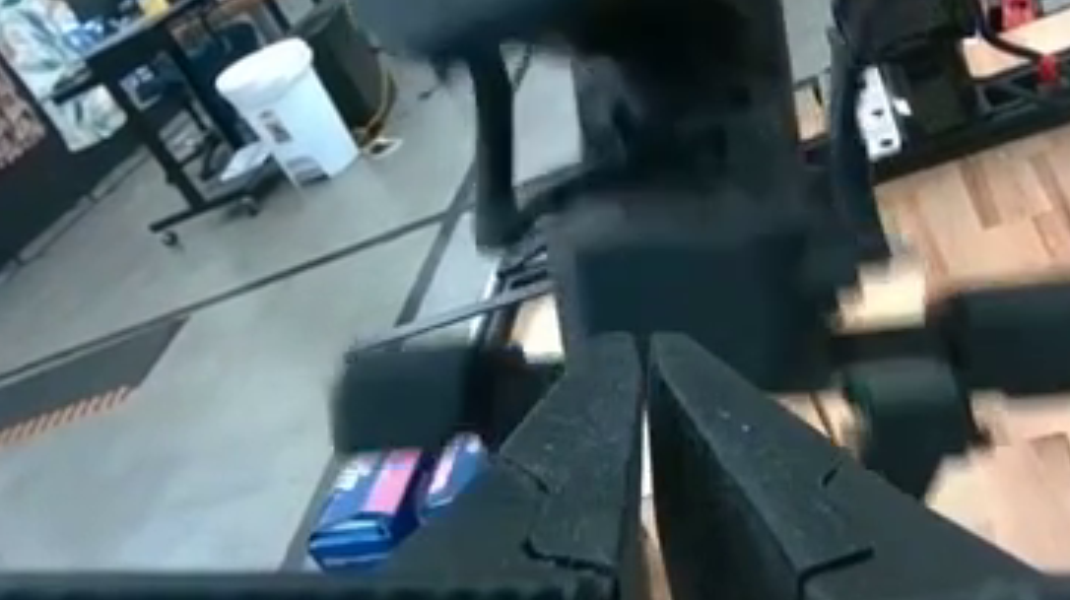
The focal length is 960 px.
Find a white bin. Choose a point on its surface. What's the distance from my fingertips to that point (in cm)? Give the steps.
Where the fingertips would meet: pixel (644, 374), depth ≈ 11.0 cm
White bin: pixel (273, 93), depth ≈ 428.8 cm
Forward = object depth - fingertip depth = 428.8 - 11.0 = 417.8 cm
Right of the fingertips ≈ -127.3 cm
Down from the fingertips ≈ -53.1 cm
Distance = sqrt(forward^2 + right^2 + down^2) = sqrt(417.8^2 + (-127.3)^2 + (-53.1)^2) = 440.0 cm
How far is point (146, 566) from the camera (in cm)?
242.3
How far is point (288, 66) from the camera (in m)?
4.315
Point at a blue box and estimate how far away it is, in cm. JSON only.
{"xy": [365, 521], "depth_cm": 36.1}
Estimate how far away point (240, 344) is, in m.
3.361
